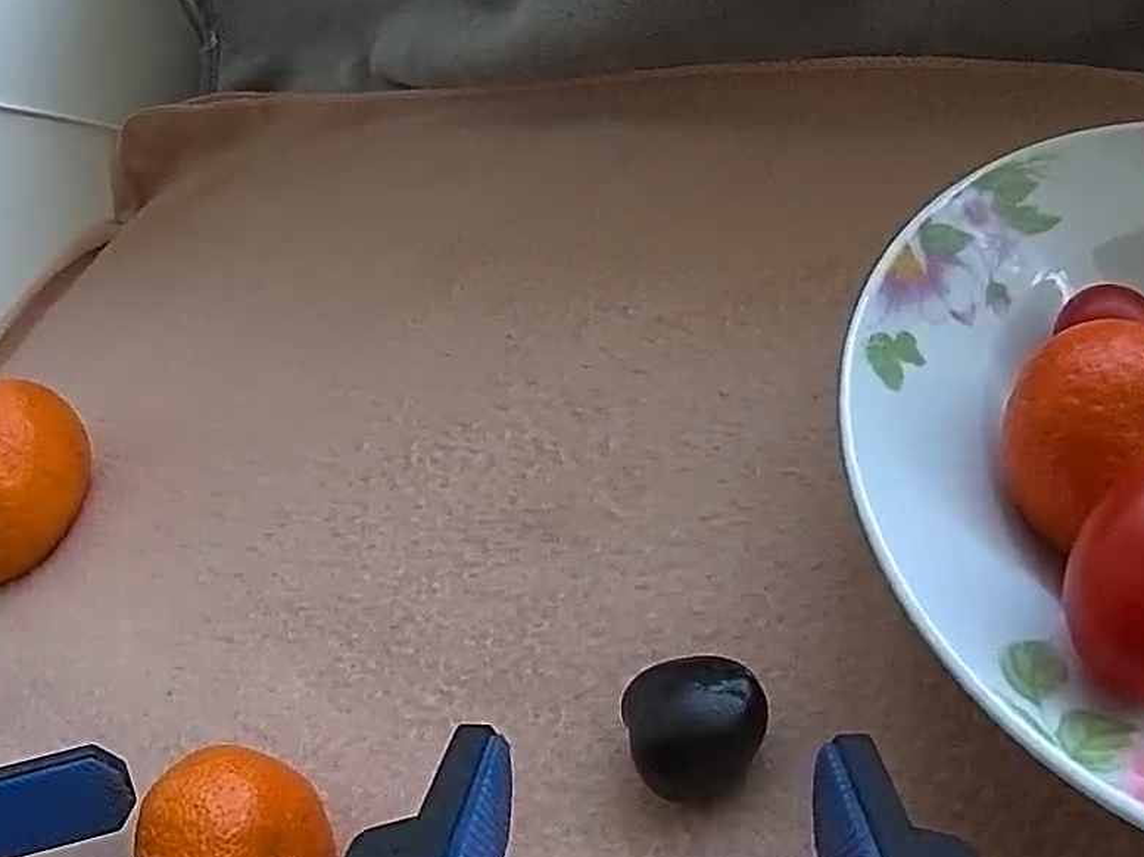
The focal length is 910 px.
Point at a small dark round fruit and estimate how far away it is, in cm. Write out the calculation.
Pixel: (694, 725)
Opposite edges: (682, 657), (716, 800)
Size in pixels = √((716 - 682)² + (800 - 657)²) = 147 px
Real size ≈ 2.4 cm
Distance = focal length · real size / size in pixels = 910 · 2.4 / 147 = 14.9 cm
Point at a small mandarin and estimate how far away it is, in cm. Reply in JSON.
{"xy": [231, 841], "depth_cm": 12.9}
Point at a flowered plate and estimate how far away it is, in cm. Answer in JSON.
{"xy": [941, 510], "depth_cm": 13.9}
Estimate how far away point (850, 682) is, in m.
0.15
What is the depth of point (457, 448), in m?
0.22
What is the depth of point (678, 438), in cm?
19.9
